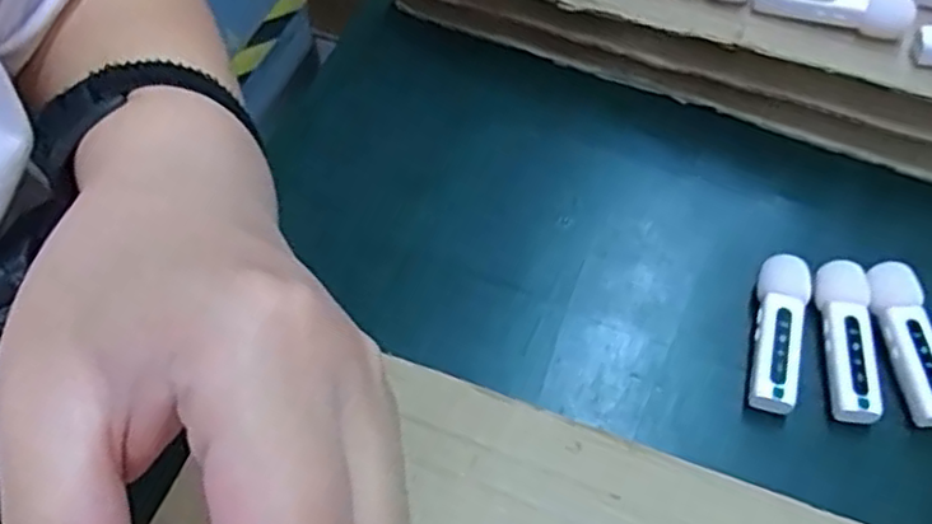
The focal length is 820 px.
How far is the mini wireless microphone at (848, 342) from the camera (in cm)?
31.6
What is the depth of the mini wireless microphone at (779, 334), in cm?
32.0
